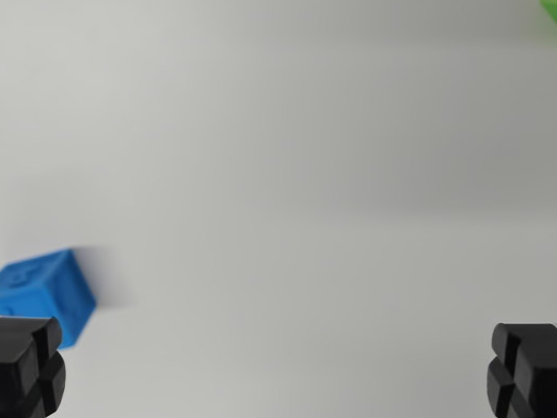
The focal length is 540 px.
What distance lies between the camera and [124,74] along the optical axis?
364mm

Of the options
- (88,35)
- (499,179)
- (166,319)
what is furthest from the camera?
(166,319)

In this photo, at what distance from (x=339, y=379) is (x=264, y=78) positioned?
0.26 metres

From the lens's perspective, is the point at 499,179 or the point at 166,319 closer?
the point at 499,179

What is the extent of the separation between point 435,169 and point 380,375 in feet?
0.61

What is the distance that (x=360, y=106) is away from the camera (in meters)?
0.37

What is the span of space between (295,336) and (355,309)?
5.5cm

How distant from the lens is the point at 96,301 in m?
0.43

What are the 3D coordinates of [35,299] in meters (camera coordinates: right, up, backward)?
(-0.162, -0.060, -0.369)

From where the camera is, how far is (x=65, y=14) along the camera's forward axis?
1.146 ft

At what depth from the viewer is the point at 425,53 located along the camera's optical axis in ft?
1.18

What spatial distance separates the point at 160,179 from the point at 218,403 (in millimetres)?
208

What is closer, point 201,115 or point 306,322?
point 201,115

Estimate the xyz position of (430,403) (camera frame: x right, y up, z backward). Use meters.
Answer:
(0.132, -0.168, -0.474)

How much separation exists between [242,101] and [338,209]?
0.351 feet

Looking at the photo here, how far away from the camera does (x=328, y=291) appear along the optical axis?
430 millimetres

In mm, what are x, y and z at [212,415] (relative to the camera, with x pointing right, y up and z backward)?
(-57, -179, -478)

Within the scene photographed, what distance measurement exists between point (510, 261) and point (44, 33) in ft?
1.22

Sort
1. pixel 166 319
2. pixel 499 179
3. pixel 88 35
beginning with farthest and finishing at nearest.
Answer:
pixel 166 319 → pixel 499 179 → pixel 88 35

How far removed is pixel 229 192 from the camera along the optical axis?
15.65 inches

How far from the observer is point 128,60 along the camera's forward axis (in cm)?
36.1

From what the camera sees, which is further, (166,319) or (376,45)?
(166,319)

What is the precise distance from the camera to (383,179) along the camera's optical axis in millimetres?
394
